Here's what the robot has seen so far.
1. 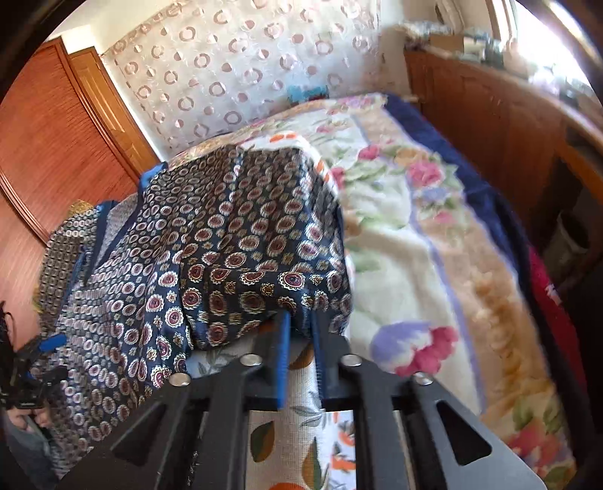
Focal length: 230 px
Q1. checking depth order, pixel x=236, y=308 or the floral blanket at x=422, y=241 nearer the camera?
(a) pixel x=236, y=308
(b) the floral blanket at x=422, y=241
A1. (a)

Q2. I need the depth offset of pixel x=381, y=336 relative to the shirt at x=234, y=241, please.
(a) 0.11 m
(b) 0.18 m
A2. (b)

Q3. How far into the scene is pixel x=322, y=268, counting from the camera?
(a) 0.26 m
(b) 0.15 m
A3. (b)

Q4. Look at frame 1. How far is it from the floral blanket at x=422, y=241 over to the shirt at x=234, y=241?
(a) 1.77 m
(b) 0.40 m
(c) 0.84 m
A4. (b)

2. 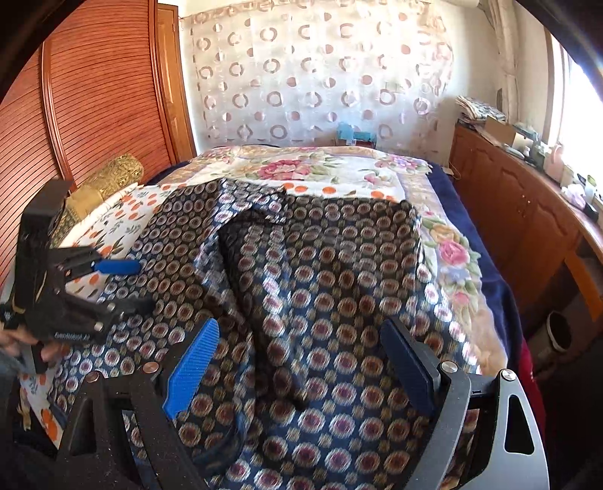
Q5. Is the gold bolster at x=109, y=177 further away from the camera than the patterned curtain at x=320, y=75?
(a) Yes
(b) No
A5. (b)

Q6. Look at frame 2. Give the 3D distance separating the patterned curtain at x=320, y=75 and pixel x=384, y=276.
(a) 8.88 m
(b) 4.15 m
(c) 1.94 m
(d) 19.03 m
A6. (c)

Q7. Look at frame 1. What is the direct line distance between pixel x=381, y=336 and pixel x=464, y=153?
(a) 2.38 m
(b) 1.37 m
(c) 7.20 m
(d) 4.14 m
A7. (b)

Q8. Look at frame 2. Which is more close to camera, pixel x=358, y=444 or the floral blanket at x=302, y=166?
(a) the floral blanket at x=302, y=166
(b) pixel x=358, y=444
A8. (b)

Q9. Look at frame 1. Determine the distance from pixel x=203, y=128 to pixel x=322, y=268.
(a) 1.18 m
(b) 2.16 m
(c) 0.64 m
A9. (b)

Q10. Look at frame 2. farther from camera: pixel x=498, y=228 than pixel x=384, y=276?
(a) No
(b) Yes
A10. (b)

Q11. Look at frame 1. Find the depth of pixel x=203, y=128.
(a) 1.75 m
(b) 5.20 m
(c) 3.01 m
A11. (a)

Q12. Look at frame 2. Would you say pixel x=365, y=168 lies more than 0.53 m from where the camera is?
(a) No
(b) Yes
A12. (b)

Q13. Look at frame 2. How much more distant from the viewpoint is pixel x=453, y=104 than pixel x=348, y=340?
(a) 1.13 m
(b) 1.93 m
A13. (a)

